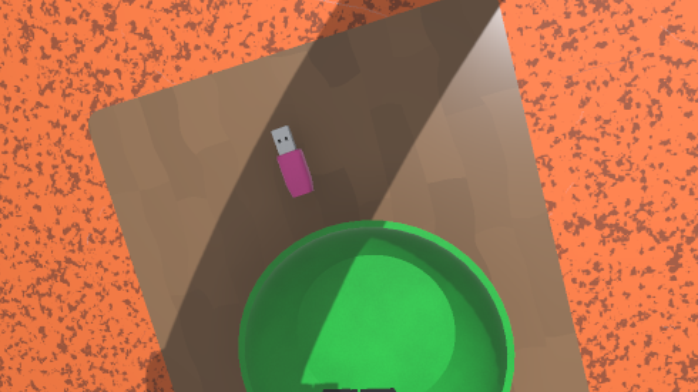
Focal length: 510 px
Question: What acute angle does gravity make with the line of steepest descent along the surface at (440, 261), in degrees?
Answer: 34 degrees

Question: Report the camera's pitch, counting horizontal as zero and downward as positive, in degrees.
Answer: 82 degrees

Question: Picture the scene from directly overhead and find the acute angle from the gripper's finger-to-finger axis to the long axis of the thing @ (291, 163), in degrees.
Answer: 71 degrees

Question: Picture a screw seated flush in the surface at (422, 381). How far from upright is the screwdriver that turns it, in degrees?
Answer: 0 degrees

